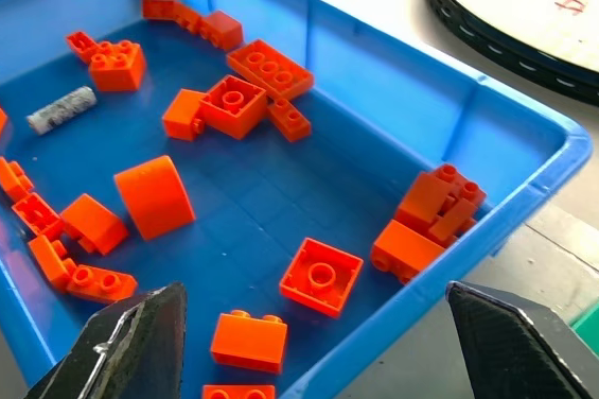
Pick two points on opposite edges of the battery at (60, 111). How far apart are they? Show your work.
True span ≈ 4.7 cm
Endpoints: (31, 127), (93, 93)
Apparent span = sqrt((93 - 31)^2 + (127 - 93)^2) = 71 px
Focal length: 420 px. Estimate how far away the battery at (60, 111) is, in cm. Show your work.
Depth = focal length * true span / apparent span = 420 * 4.7 / 71 = 27.8 cm
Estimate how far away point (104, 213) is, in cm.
22.1
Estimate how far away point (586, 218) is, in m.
0.216
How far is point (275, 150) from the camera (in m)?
0.258
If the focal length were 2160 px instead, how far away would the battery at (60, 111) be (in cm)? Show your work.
Depth = focal length * true span / apparent span = 2160 * 4.7 / 71 = 143.0 cm
